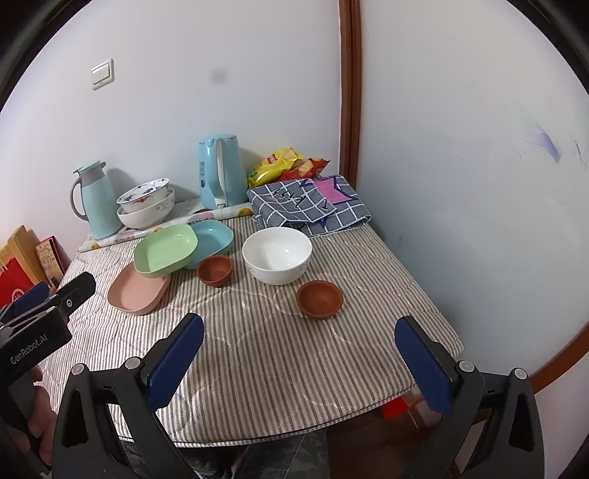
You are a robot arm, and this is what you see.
What distance is the white bowl seen at x=276, y=254 from the camera at? A rough figure will do.

43 cm

Which is the more distant of the pink plate seen at x=137, y=289 and the blue plate seen at x=213, y=238?

The blue plate

Distance between the pink plate seen at x=137, y=289 and the blue plate seen at x=213, y=238 please
A rough figure will do.

21 cm

please estimate depth for the green plate seen at x=165, y=251
A rough figure will do.

43 cm

Give the depth of point x=355, y=314 relative to the camera. A rough figure will do.

35 cm

point x=211, y=177 vs the small brown bowl seen at x=215, y=270, which is further away

Point x=211, y=177

I need to know: is point x=122, y=154 nearer the camera than point x=388, y=322 is?

No

